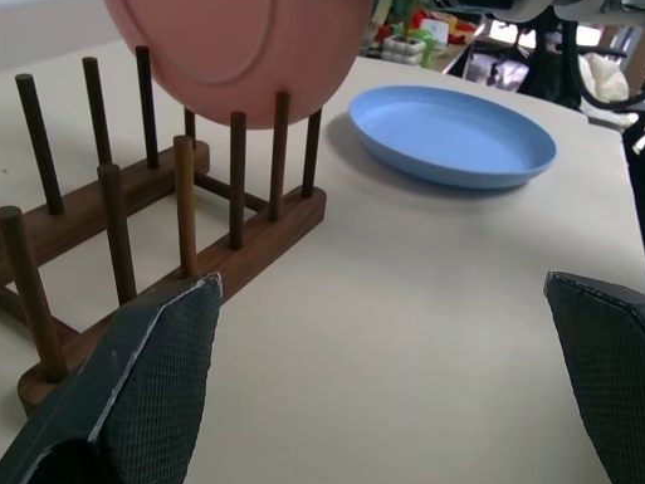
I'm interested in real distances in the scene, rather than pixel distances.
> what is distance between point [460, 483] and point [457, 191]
about 25.7 centimetres
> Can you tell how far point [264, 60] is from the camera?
about 25.9 centimetres
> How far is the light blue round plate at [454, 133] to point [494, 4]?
about 29.2 centimetres
